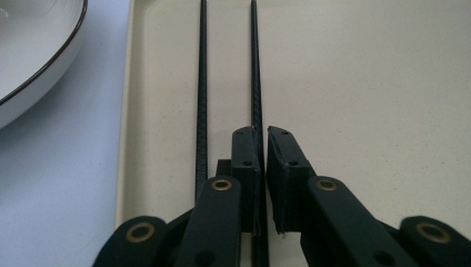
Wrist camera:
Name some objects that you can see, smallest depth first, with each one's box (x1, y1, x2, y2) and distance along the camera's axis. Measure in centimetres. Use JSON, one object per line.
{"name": "black chopstick", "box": [251, 0, 269, 267], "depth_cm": 9.7}
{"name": "black chopstick", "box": [196, 0, 208, 200], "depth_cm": 11.6}
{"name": "beige tray", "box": [116, 0, 471, 266], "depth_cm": 14.5}
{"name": "white bowl", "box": [0, 0, 88, 128], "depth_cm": 14.6}

